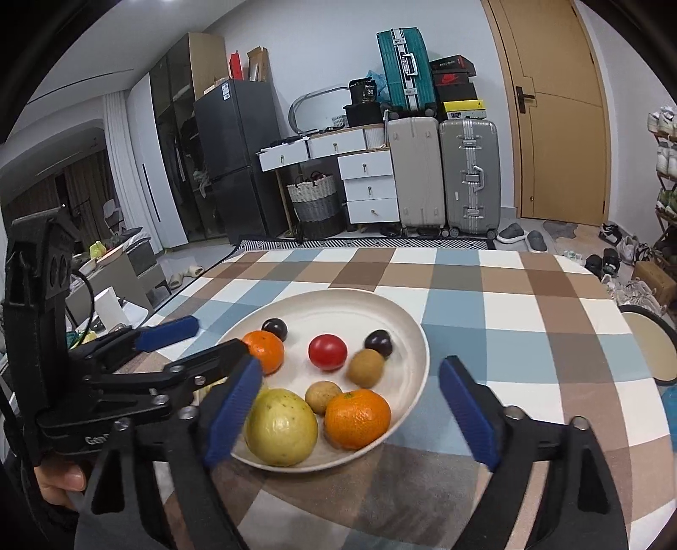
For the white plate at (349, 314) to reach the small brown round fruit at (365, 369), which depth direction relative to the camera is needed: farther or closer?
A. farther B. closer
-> B.
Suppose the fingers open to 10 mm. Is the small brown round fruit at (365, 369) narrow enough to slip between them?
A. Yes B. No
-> B.
